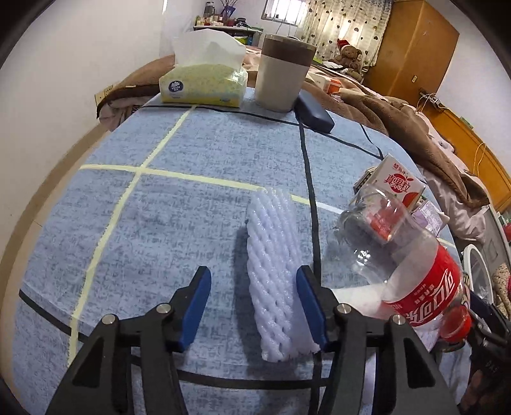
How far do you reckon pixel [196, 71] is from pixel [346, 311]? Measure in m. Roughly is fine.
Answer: 0.33 meters
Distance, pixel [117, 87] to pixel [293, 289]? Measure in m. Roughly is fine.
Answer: 0.68 meters
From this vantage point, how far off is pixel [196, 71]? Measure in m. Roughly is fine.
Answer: 0.22 meters
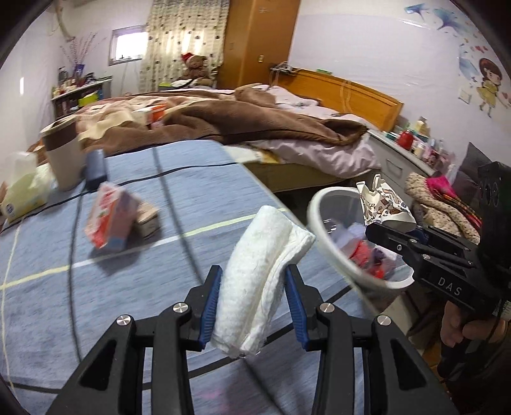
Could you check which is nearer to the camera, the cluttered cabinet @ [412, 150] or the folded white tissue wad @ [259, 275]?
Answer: the folded white tissue wad
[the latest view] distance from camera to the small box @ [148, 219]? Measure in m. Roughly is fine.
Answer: 0.20 meters
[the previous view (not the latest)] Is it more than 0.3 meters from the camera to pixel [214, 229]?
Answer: no
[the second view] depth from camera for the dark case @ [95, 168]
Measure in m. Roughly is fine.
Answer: 0.27 meters
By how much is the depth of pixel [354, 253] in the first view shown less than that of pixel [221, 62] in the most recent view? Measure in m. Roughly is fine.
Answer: 1.73 meters
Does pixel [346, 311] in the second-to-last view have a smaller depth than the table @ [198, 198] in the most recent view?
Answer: yes
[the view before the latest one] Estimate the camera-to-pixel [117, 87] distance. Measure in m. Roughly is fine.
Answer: 0.39 meters
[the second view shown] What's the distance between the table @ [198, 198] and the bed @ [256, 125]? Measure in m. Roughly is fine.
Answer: 0.50 meters
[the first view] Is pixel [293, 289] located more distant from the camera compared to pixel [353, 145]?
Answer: no
